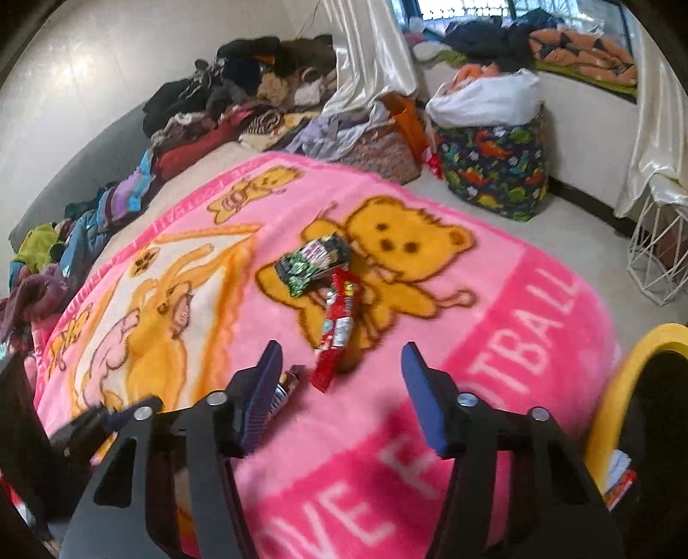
Checking: how far is the surface at <513, 206> from my camera right now? Answer in a sentence.
Answer:
In camera coordinates, the surface at <513, 206> has a depth of 903 mm.
Checking: how far is the surface at <489, 382> from my camera right now? Answer in a sentence.
Answer:
In camera coordinates, the surface at <489, 382> has a depth of 162 mm.
Checking: how far is the surface at <511, 299> from my camera right now? Answer in a sentence.
Answer:
In camera coordinates, the surface at <511, 299> has a depth of 198 mm.
Checking: how far is the surface at <333, 331> from my camera right now? Answer in a sentence.
Answer:
In camera coordinates, the surface at <333, 331> has a depth of 206 mm.
Checking: how far is the surface at <328, 292> from my camera right now? Answer in a sentence.
Answer:
In camera coordinates, the surface at <328, 292> has a depth of 255 mm.
Checking: how far is the surface at <504, 311> from my camera right now? Answer in a sentence.
Answer:
In camera coordinates, the surface at <504, 311> has a depth of 195 mm.
